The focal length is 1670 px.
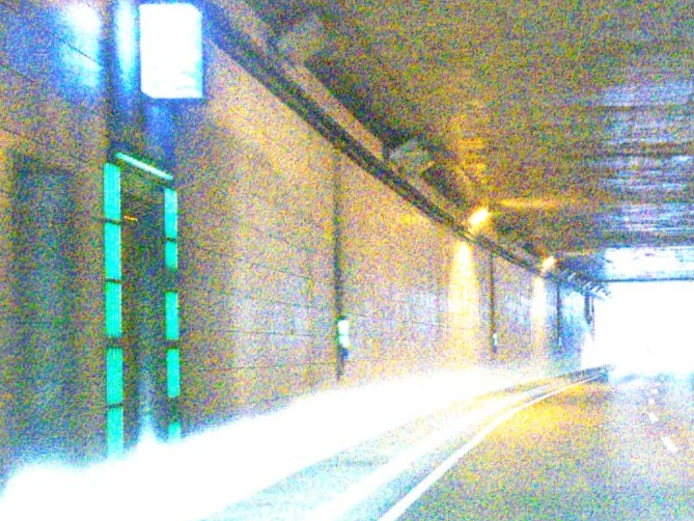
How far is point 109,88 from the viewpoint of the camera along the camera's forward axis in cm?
1058

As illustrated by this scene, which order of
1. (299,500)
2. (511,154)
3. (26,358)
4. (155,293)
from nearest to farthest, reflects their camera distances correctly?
1. (26,358)
2. (155,293)
3. (299,500)
4. (511,154)

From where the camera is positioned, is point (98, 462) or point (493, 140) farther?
point (493, 140)

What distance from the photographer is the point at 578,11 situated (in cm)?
1647

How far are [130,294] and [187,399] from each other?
1.91 meters

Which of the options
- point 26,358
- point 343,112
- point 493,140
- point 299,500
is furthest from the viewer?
point 493,140

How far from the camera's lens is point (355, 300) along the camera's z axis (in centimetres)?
2220

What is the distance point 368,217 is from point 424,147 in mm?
3107

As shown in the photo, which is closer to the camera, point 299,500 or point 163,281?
point 163,281

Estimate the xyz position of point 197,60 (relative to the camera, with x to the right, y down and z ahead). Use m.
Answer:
(-1.02, -1.33, 12.06)

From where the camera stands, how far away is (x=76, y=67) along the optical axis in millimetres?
9854

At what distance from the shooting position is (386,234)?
85.0 feet

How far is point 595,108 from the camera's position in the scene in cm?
2332

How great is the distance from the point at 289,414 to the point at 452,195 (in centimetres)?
1930

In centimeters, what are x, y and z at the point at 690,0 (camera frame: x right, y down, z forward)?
(329, -239, 1593)

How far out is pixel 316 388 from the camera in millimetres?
18903

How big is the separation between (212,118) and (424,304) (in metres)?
19.2

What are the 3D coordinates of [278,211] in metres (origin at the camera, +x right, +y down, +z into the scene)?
(-0.65, -0.45, 16.71)

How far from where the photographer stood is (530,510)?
596 inches

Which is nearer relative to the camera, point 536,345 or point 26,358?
point 26,358

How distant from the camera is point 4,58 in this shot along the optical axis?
8.63 metres

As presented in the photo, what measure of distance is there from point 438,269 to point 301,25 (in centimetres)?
1692

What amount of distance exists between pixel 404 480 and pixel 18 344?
10116mm
